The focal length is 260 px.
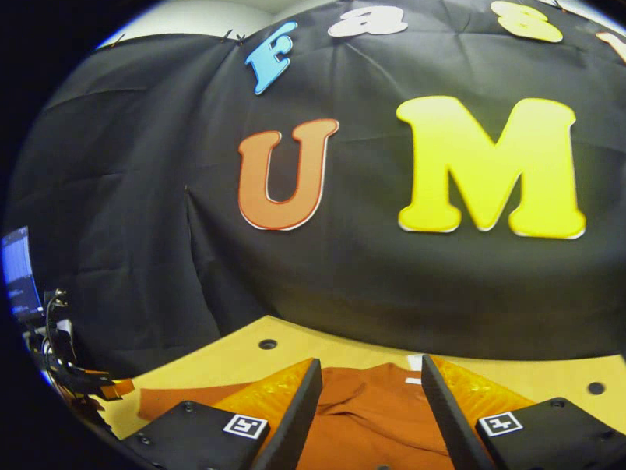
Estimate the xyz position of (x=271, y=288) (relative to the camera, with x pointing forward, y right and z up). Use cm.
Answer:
(64.5, -11.6, -15.7)

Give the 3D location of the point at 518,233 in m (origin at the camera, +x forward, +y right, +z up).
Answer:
(0.327, 0.356, 0.010)

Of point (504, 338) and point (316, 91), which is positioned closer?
point (504, 338)

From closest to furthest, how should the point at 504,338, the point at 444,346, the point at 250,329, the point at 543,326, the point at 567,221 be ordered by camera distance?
the point at 567,221 → the point at 543,326 → the point at 504,338 → the point at 444,346 → the point at 250,329

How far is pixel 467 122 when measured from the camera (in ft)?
1.193

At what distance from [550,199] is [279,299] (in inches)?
27.32

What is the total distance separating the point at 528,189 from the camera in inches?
12.13

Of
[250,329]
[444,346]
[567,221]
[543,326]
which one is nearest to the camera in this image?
[567,221]

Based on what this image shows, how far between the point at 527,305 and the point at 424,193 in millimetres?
330

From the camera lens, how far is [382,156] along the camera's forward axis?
0.472 meters

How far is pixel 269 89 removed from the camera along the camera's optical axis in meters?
0.569

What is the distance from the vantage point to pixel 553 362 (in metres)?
0.292

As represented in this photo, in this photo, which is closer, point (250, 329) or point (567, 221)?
point (567, 221)

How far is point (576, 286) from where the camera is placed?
0.833ft

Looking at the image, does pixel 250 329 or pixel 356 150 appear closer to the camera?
pixel 356 150

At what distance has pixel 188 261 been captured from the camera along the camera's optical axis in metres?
0.650

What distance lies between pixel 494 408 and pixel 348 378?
0.453 m

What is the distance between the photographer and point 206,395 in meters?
0.411

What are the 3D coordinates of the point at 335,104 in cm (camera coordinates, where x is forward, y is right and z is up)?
(51.2, 3.5, 34.9)

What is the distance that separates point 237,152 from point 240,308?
49.0 centimetres

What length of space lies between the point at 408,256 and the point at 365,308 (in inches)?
7.10

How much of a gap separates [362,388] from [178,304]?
24.36 inches

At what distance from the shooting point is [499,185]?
1.120ft
